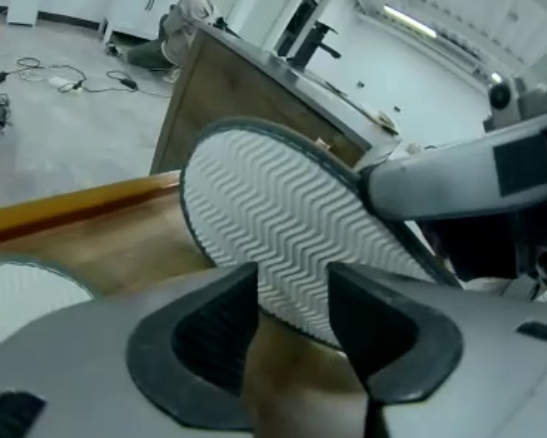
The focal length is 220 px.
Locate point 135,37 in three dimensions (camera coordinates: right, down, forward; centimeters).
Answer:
(-160.8, -188.1, 175.7)

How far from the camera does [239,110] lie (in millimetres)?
386

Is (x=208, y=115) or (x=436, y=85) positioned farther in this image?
(x=436, y=85)

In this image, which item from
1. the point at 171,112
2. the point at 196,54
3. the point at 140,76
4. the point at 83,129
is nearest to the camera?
the point at 196,54

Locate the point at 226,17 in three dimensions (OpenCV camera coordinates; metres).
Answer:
(-0.769, -2.861, 2.389)

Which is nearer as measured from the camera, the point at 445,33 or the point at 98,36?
the point at 98,36

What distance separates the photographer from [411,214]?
82 millimetres

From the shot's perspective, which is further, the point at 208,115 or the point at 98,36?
the point at 98,36

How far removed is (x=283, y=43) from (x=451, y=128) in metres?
3.900

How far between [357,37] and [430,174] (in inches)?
223.07

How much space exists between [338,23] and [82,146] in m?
5.206

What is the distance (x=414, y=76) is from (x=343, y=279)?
5.281m

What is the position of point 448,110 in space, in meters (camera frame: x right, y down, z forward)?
(3.555, -1.995, 3.392)

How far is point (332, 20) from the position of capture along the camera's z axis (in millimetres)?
3341

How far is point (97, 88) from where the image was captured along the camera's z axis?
109.5 cm

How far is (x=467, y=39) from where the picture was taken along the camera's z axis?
6.391 feet

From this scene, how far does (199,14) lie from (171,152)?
1452 mm

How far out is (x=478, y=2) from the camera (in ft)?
4.106

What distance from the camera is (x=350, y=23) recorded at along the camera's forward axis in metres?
3.633

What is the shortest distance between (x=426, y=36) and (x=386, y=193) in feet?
16.891

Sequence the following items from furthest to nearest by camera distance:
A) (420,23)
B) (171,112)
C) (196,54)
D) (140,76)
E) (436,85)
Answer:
(436,85) → (420,23) → (140,76) → (171,112) → (196,54)

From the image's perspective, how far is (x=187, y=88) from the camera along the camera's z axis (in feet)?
1.493

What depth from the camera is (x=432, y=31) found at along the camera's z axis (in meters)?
2.350
